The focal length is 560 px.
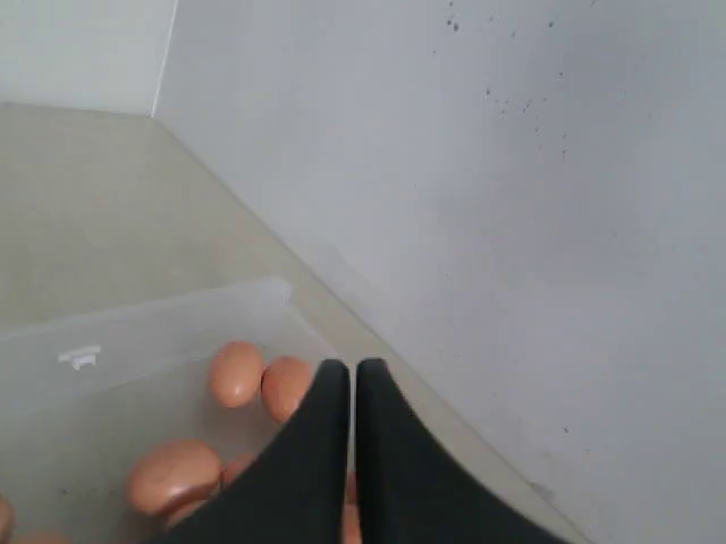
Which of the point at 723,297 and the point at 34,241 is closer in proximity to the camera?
the point at 723,297

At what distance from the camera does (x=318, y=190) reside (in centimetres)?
67.3

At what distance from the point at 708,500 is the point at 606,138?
276 mm

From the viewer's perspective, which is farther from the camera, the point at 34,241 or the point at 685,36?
the point at 34,241

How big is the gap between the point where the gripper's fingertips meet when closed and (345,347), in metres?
0.471

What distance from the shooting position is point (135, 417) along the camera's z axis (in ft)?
1.345

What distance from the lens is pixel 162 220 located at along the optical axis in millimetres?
678

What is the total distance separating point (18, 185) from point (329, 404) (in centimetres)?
66.5

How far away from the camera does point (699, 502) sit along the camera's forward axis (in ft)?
1.352

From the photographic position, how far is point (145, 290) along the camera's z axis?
0.547 m

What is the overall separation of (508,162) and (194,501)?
359 mm

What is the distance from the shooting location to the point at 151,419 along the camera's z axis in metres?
0.413

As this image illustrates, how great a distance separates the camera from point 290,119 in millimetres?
699

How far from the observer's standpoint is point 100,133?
2.742ft

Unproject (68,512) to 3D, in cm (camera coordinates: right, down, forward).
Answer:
(-17.2, 15.6, 33.2)

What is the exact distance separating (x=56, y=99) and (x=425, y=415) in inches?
28.10

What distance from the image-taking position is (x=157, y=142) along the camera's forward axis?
0.880 m

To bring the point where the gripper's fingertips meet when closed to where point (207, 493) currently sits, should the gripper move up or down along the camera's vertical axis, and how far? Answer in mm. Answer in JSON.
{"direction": "down", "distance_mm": 117}

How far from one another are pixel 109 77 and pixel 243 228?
36.2 centimetres

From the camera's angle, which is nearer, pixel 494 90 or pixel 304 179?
pixel 494 90

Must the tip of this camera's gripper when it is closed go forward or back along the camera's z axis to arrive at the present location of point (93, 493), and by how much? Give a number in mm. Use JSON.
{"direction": "forward", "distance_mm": 228}

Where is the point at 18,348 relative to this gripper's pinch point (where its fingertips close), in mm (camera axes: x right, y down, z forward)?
(-223, 33, 248)

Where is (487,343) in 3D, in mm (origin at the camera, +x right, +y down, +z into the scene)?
(118, 89, 525)

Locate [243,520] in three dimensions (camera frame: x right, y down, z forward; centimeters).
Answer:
(-1.3, 3.0, 6.3)

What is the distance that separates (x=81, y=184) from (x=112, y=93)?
0.886 feet

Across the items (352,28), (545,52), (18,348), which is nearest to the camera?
(18,348)

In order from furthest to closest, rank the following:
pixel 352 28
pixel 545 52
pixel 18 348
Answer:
pixel 352 28 → pixel 545 52 → pixel 18 348
